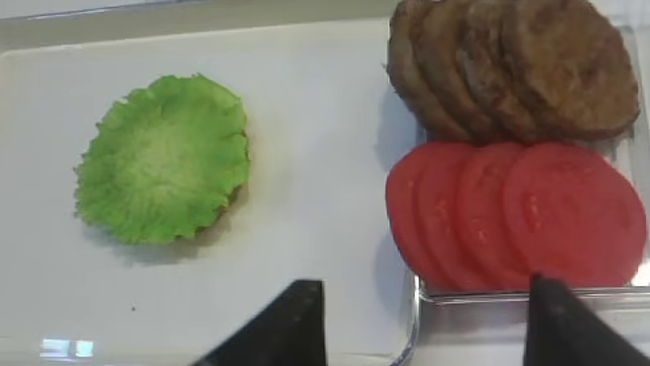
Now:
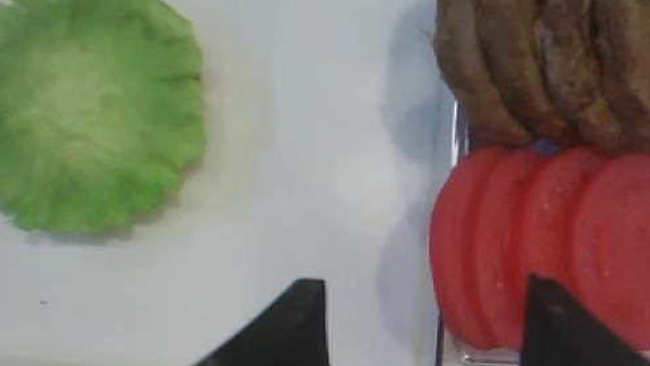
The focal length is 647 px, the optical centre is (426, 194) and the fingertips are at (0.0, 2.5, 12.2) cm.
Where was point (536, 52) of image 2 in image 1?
[458, 68]
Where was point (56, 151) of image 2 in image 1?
[147, 192]
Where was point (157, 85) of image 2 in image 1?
[217, 142]
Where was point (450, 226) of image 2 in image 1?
[402, 195]
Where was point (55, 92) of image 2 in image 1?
[149, 154]
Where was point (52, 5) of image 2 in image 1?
[151, 100]
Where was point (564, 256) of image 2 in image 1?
[498, 214]
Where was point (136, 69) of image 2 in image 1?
[203, 133]
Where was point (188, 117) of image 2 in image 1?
[236, 160]
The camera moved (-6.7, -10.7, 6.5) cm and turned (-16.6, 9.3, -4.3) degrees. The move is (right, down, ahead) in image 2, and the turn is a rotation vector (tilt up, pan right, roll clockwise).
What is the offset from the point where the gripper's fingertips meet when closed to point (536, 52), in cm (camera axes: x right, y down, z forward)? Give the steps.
Match in image 1: (458, 68)
Lens distortion: small
Without the rotation = (458, 68) rotated by (16.6, -9.3, 4.3) degrees = (368, -147)
Disparity in y = -147 − 52 = -199 px
Pixels from centre = -147 − 194 = -341 px
Depth = (focal length × move down − pixels from centre × move ahead) ÷ disparity = (647 × (-10.7) − (-341) × 6.5) ÷ (-199) = (-6922.9 − (-2216.5)) ÷ (-199) = -4706.4 ÷ (-199) = 23.7 cm
Right of the camera = (x − centre x) × depth ÷ focal length = (536 − 426) × 23.7 ÷ 647 = 4.0 cm
Down from the camera = (y − centre y) × depth ÷ focal length = (52 − 194) × 23.7 ÷ 647 = -5.2 cm
From the fingertips = (right, down, depth) − fingertips = (4.0, -5.2, 23.7) − (0.0, 2.5, 12.2) = (4.0, -7.7, 11.5) cm
If I closed now, would that point be between the fingertips? no
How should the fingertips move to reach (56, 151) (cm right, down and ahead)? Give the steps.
Match in image 1: (147, 192)
Lens distortion: small
Without the rotation = (147, 192) rotated by (16.6, -9.3, 4.3) degrees = (1, -40)
Disparity in y = -40 − 151 = -191 px
Pixels from centre = -40 − 194 = -234 px
Depth = (focal length × move down − pixels from centre × move ahead) ÷ disparity = (647 × (-10.7) − (-234) × 6.5) ÷ (-191) = (-6922.9 − (-1521)) ÷ (-191) = -5401.9 ÷ (-191) = 28.3 cm
Right of the camera ≈ -16.0 cm
Down from the camera ≈ -1.9 cm
From the fingertips = (right, down, depth) − fingertips = (-16.0, -1.9, 28.3) − (0.0, 2.5, 12.2) = (-16.0, -4.4, 16.1) cm
If I closed now, would that point be between the fingertips? no
